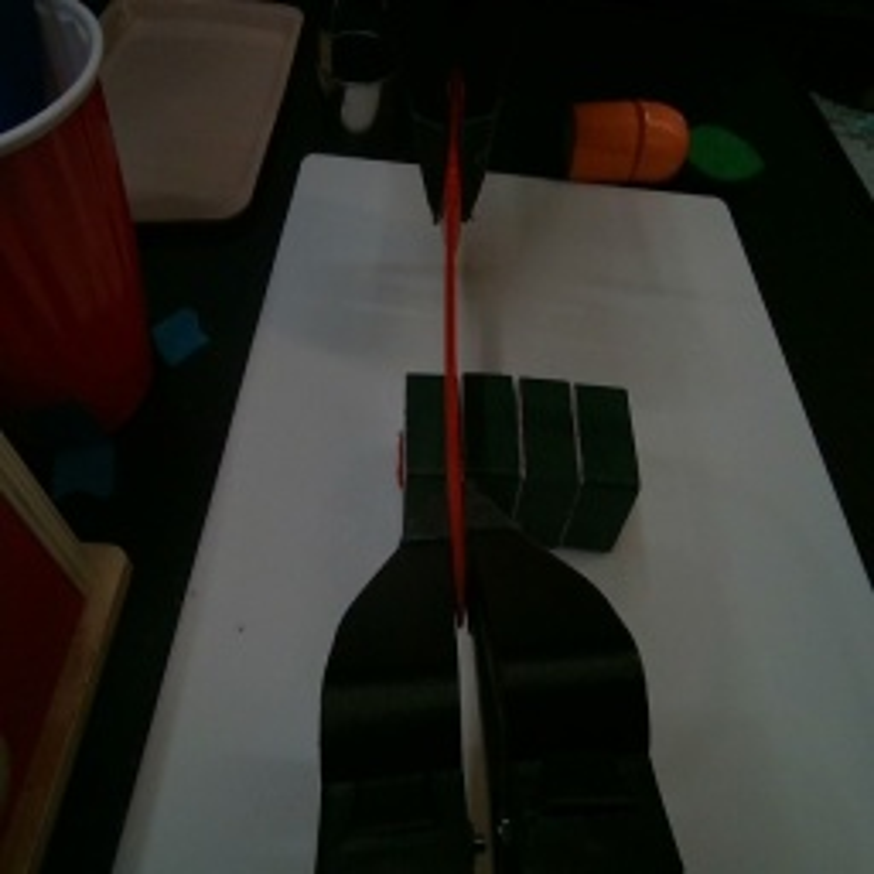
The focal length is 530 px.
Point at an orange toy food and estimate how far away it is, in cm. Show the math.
Position in the image: (626, 138)
Edge pixels: (571, 141), (687, 141)
Span in pixels = 687 - 571 = 116 px
Real span ~ 7.7 cm
Distance = focal length * real span / span in pixels = 530 * 7.7 / 116 = 35.2 cm
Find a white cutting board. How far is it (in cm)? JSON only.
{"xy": [722, 616], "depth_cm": 20.3}
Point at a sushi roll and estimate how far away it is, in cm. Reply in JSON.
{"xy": [517, 459], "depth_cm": 18.0}
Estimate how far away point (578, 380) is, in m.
0.259
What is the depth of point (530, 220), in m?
0.320
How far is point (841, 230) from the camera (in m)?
0.341
